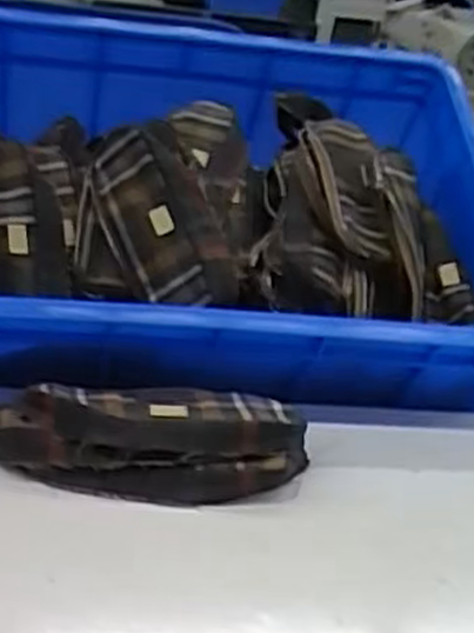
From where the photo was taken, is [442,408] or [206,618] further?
[442,408]

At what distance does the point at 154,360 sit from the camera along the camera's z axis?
2.197 feet

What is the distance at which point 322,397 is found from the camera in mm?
700

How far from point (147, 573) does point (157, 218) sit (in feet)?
0.933

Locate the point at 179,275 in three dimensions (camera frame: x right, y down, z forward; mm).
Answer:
(-44, -30, 683)

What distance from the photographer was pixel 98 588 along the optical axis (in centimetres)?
53.9

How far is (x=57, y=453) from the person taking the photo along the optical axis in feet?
1.785

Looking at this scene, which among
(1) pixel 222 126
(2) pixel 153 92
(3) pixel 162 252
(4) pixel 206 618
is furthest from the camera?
(2) pixel 153 92

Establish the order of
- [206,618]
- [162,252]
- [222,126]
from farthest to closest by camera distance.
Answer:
[222,126] → [162,252] → [206,618]

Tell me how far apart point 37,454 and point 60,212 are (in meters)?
0.245

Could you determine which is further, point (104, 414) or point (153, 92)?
point (153, 92)

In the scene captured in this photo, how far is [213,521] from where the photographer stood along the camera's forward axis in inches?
21.56

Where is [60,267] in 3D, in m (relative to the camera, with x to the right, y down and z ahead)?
(-0.138, -0.038, 0.694)

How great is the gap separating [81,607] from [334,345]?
269mm

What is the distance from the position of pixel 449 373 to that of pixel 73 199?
12.86 inches

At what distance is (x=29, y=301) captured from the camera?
61.3 cm

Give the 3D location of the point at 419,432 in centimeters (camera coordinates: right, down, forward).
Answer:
(13.8, 8.9, 68.6)

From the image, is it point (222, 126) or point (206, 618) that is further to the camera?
point (222, 126)

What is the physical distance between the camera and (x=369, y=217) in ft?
2.401

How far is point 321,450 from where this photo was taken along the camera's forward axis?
25.07 inches

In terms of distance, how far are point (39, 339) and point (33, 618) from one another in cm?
19.8

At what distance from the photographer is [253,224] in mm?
761

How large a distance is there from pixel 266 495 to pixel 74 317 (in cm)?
18.5
